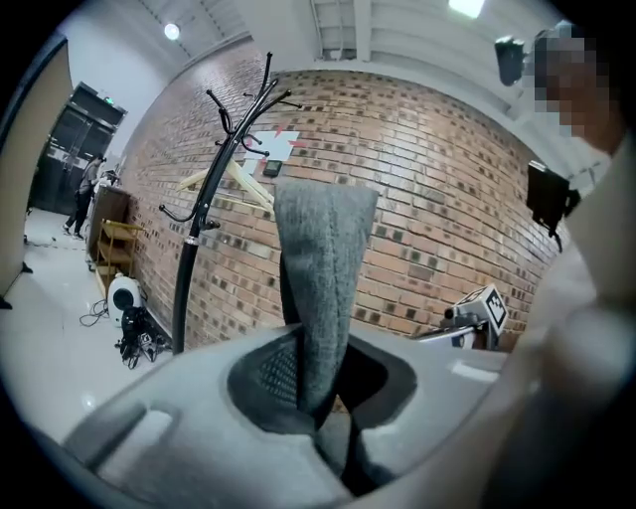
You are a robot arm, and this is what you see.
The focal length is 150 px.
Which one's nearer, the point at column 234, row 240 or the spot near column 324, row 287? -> the spot near column 324, row 287
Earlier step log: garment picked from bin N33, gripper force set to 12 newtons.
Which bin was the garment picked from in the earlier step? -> Bin N33
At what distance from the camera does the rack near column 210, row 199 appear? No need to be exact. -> 41 cm
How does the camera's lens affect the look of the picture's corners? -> The corners are dark and the view is curved, as with a fisheye lens.
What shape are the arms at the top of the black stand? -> They are curved like hooks and branch outward from the pole.
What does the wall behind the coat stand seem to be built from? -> It seems to be built from bricks.
